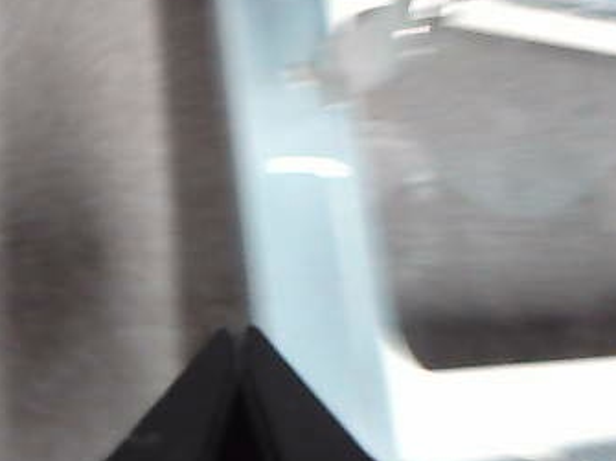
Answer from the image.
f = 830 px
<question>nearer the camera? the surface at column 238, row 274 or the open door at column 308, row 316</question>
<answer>open door at column 308, row 316</answer>
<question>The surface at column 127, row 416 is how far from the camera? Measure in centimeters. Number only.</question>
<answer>19.0</answer>
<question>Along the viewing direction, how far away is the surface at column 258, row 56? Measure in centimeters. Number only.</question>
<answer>18.3</answer>
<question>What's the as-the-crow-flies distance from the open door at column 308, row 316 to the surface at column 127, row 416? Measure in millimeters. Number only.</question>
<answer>50</answer>
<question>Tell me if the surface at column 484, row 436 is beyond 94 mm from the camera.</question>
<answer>yep</answer>
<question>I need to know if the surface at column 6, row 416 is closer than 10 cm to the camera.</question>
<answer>nope</answer>
